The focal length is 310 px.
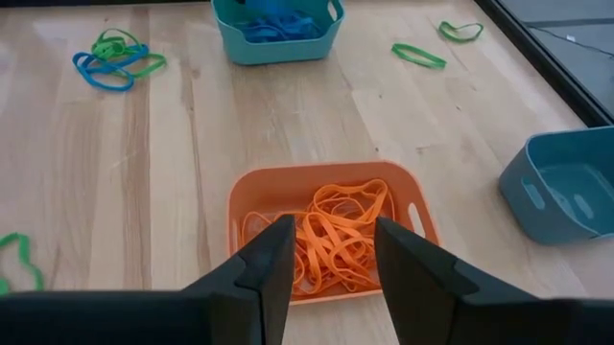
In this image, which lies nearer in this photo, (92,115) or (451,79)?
(92,115)

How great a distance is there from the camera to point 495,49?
474 mm

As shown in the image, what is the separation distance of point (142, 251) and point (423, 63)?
412mm

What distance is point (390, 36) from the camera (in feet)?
1.51

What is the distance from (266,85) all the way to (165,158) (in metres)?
0.15

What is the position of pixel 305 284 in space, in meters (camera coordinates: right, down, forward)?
(-0.002, 0.087, 0.247)

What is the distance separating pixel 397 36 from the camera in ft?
1.52

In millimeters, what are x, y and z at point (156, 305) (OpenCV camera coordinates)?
(-17, 15, 34)

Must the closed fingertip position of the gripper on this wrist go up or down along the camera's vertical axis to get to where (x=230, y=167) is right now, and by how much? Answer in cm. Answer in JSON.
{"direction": "up", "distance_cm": 2.6}

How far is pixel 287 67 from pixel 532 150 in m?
0.29

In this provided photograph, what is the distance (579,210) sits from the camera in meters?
0.33

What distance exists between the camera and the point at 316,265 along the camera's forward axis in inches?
9.47

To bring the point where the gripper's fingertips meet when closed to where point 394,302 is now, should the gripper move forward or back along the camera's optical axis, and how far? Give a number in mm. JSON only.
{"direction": "back", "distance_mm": 21}

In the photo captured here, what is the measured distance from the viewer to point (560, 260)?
0.30 m

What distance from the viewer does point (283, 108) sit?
36.1cm

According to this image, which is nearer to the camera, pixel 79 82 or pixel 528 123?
pixel 79 82

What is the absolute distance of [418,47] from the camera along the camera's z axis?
45.3 cm

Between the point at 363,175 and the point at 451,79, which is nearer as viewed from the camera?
the point at 363,175

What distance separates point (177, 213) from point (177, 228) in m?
0.01

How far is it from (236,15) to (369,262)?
0.36m

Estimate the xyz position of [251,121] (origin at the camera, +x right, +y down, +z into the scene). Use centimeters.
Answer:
(-6.3, -5.9, 34.6)

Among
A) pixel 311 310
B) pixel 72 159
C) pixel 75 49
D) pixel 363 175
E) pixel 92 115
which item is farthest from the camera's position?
pixel 75 49

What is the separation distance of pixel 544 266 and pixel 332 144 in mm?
238

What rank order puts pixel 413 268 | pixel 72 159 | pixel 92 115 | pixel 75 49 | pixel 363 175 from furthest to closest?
pixel 75 49, pixel 92 115, pixel 72 159, pixel 363 175, pixel 413 268

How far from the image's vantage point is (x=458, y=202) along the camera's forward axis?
32.0 cm

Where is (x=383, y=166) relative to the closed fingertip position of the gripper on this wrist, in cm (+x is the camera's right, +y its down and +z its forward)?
(5.3, -2.6, 15.6)

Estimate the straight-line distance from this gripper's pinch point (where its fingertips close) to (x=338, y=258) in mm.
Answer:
147
